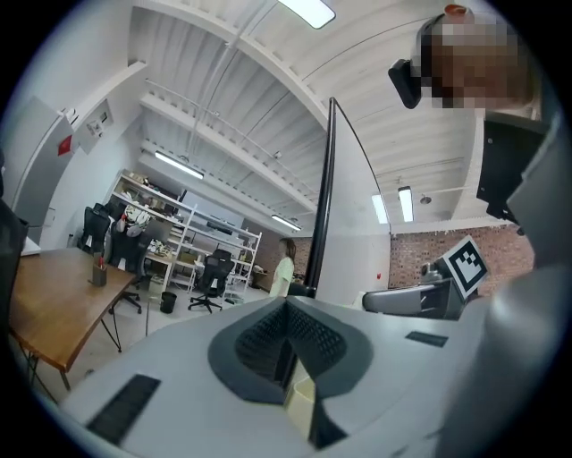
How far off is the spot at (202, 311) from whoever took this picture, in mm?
It's roughly 2181 millimeters from the lens.
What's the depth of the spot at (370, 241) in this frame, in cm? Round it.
The spot at (370, 241) sits about 49 centimeters away.
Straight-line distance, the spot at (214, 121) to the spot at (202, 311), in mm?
roughly 3639 millimeters
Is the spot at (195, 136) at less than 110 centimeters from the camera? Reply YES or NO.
NO
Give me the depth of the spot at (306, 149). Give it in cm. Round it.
The depth is 222 centimeters.
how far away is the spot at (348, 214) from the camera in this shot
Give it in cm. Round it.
32 centimeters.
